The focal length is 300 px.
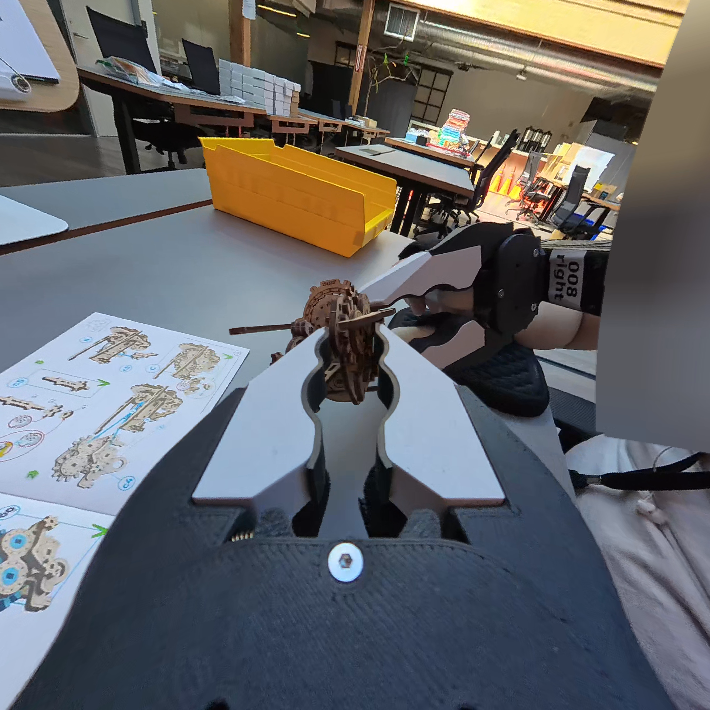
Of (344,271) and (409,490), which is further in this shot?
(344,271)

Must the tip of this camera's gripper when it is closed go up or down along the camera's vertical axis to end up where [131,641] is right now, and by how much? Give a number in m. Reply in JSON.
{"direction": "down", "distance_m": 0.055}

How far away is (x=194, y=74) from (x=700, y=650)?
4.480m

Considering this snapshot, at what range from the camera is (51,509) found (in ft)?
0.503

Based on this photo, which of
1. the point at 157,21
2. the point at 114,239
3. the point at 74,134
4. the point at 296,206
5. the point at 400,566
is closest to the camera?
the point at 400,566

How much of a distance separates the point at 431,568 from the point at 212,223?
1.810ft

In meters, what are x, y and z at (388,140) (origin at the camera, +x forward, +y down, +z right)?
(2.449, -1.765, 0.278)

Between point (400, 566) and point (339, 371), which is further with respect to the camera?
point (339, 371)

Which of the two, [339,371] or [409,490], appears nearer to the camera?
[409,490]

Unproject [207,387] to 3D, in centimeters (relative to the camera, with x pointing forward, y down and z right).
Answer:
(23.6, 2.6, -11.7)

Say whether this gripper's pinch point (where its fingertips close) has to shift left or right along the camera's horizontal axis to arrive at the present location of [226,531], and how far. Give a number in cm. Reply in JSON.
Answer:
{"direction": "left", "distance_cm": 2.4}

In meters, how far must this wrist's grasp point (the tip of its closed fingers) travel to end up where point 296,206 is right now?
0.398

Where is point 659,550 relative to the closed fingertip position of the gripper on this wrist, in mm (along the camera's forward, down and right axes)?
(85, 170, 243)

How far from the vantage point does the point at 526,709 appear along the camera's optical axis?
0.037m

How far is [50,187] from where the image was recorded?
44.5 centimetres

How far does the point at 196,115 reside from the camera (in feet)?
6.493

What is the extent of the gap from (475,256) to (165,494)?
0.200m

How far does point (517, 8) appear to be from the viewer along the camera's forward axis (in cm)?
472.7

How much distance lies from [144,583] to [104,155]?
454.2 centimetres

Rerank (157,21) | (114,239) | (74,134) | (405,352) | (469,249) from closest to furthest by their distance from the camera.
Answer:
(405,352), (469,249), (114,239), (74,134), (157,21)

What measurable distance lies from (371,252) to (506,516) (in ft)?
1.744

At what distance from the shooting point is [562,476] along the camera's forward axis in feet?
0.822

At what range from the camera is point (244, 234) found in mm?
474

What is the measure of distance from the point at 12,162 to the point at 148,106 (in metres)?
1.553

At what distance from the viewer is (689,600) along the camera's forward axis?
213mm

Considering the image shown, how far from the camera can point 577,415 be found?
50.7cm

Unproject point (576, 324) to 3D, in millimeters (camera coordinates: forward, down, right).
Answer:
(384, -40, 285)
